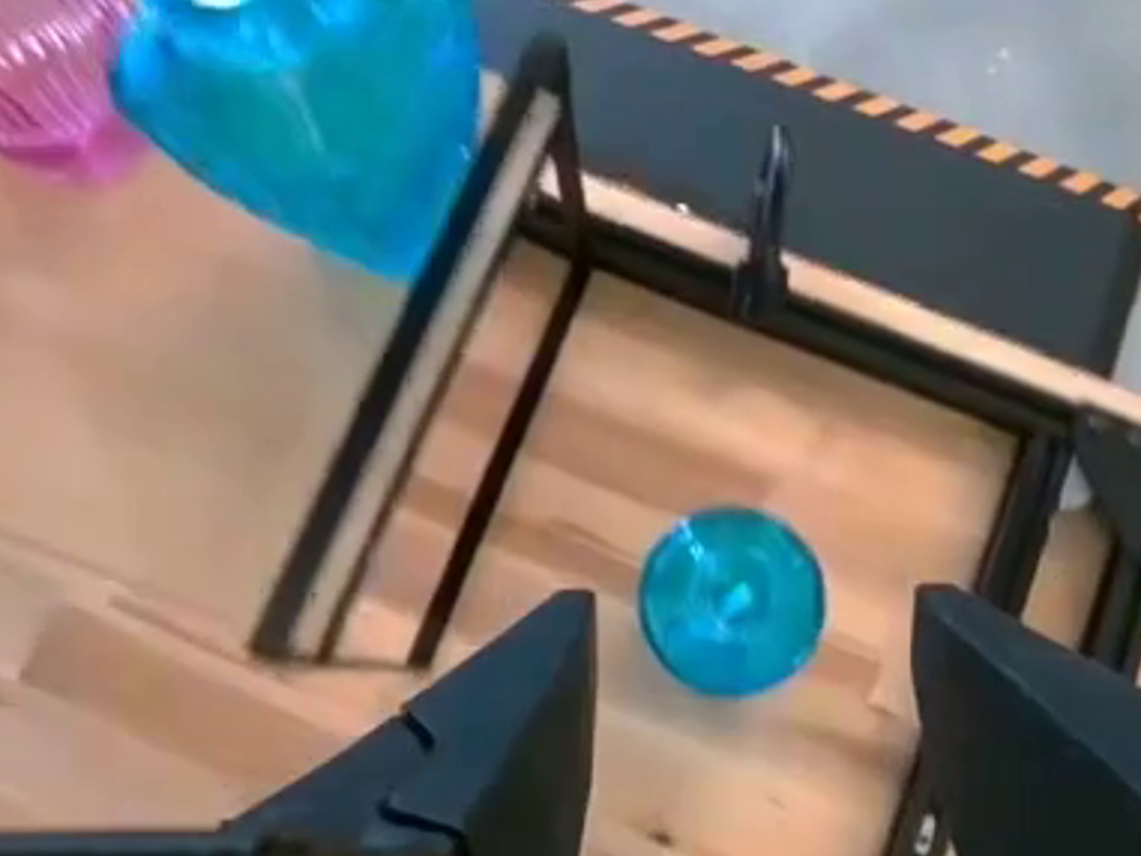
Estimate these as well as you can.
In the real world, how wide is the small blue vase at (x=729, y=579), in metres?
0.069
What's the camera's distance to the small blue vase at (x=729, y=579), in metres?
0.358
